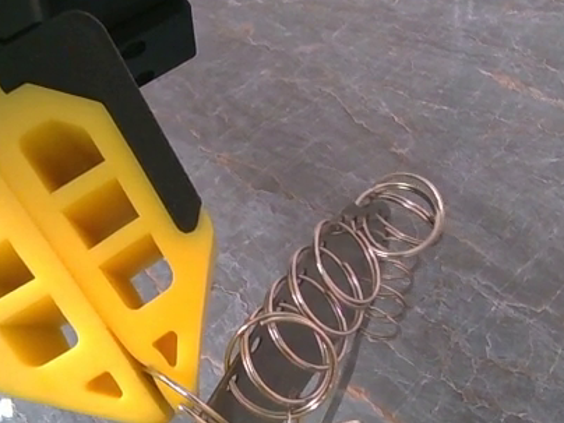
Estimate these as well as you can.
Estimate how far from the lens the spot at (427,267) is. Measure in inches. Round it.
12 inches

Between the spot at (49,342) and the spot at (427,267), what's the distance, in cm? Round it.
24 centimeters

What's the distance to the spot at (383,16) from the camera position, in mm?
493 millimeters

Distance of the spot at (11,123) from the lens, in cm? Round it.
9 centimeters

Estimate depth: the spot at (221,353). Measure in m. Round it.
0.29 meters

